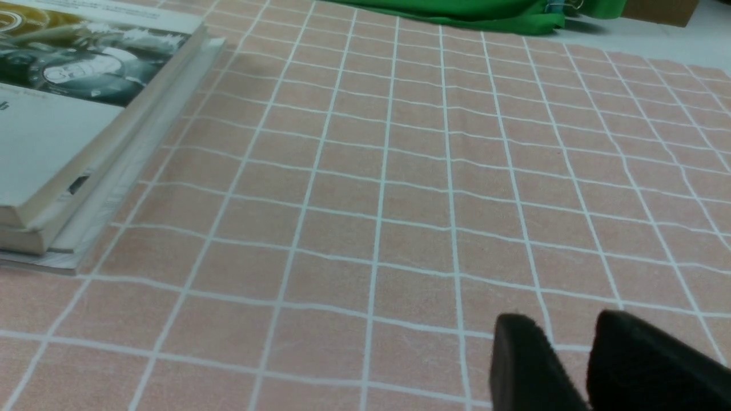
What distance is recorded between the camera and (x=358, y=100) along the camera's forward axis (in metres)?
0.482

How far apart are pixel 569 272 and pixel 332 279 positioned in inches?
6.16

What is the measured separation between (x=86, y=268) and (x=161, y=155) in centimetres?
11.4

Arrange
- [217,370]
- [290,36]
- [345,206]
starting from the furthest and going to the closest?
[290,36] > [345,206] > [217,370]

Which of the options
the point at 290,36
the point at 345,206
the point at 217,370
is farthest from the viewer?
the point at 290,36

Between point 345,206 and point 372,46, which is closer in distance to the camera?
point 345,206

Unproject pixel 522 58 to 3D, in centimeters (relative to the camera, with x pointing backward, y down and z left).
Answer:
(-61.1, -18.4, -17.2)

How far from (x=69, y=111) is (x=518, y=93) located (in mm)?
405

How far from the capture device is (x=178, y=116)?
41.3 cm

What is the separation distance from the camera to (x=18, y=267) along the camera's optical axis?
0.282 meters

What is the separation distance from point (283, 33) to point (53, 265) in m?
0.375

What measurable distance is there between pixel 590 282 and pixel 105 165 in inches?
12.36

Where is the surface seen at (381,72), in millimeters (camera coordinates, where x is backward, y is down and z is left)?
(-533, -146, -6)

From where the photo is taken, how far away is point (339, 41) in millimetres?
577

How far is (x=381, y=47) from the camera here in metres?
0.580

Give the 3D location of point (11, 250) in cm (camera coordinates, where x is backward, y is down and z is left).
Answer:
(-28.4, 1.9, 20.0)

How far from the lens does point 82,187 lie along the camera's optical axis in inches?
11.66

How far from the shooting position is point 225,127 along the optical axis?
0.418m

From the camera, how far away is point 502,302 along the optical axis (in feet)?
1.024

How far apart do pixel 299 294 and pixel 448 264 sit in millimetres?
98

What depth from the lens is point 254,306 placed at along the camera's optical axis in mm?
286

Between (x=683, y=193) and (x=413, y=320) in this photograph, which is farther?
(x=683, y=193)

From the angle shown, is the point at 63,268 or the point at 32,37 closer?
the point at 63,268
